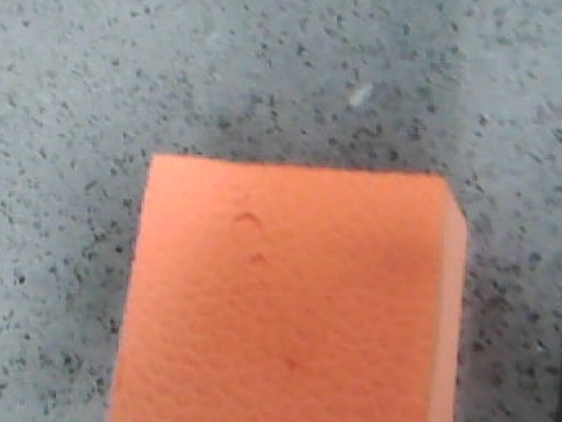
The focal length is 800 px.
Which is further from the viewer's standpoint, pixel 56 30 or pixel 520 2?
pixel 56 30

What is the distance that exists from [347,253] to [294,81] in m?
0.088

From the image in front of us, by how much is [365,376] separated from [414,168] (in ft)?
0.265

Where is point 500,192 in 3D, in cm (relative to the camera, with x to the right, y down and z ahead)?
(5.5, -0.5, 20.5)

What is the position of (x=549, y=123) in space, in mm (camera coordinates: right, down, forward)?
(68, -22, 204)

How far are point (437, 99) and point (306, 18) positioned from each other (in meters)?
0.045

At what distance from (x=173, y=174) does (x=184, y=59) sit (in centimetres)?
8.3

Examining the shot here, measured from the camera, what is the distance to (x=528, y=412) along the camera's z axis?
0.194 meters

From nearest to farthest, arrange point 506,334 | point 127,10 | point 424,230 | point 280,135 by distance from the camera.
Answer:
point 424,230 → point 506,334 → point 280,135 → point 127,10

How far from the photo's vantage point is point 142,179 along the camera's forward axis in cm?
23.2

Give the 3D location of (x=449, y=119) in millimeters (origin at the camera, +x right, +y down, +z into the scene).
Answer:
(44, -24, 211)

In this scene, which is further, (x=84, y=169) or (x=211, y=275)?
(x=84, y=169)

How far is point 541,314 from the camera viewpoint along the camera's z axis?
197 millimetres

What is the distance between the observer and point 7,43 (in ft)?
0.834

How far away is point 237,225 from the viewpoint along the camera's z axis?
15.6cm

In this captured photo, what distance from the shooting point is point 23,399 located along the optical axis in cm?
23.0

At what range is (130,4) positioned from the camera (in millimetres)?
244

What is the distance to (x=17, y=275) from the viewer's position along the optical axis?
0.238 meters

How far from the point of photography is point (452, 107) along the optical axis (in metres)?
0.212

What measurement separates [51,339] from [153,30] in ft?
0.312

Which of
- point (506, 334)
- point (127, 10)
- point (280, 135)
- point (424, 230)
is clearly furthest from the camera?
point (127, 10)

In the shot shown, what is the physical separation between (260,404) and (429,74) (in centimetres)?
10.7
